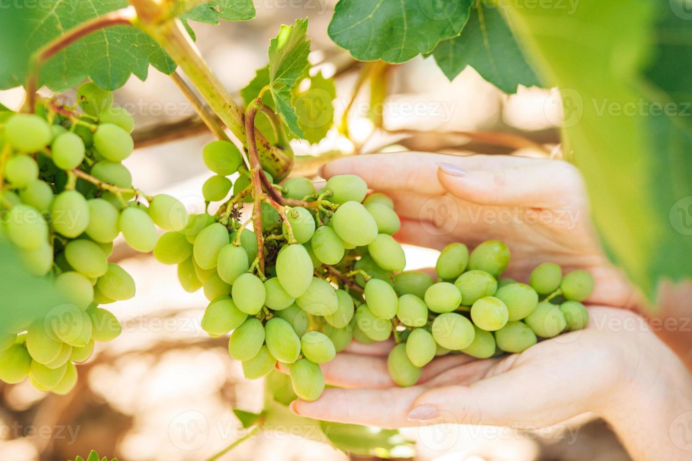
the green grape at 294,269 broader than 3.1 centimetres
No

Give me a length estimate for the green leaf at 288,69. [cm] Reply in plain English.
Probably 6 centimetres.

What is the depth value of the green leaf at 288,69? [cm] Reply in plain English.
It's 36 centimetres away.

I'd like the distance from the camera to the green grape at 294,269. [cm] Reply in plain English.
Roughly 33 centimetres from the viewpoint.

